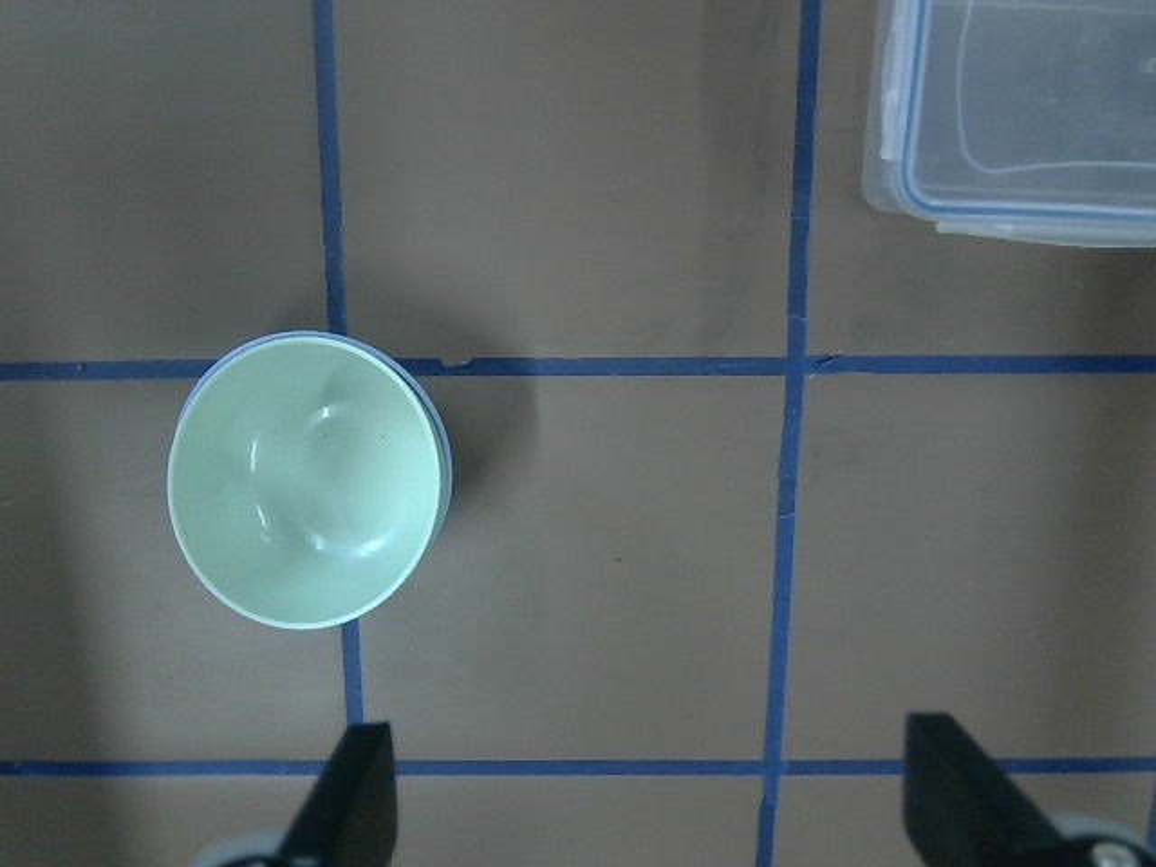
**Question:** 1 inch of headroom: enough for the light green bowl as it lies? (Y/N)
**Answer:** N

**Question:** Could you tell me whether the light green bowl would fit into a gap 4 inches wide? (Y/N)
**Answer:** N

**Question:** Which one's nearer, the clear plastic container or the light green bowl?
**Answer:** the clear plastic container

